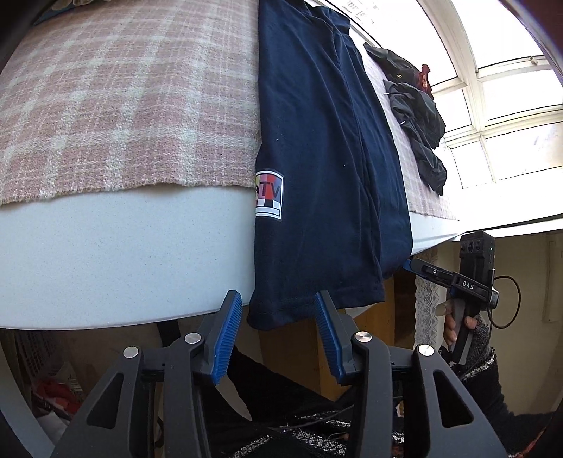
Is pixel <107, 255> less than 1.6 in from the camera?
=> No.
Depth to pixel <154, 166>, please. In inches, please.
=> Roughly 4.3 in.
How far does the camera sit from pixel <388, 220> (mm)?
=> Looks like 244 mm.
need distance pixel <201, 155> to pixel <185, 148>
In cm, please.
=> They're about 1.2 cm apart.
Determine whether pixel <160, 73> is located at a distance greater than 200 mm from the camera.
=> No.
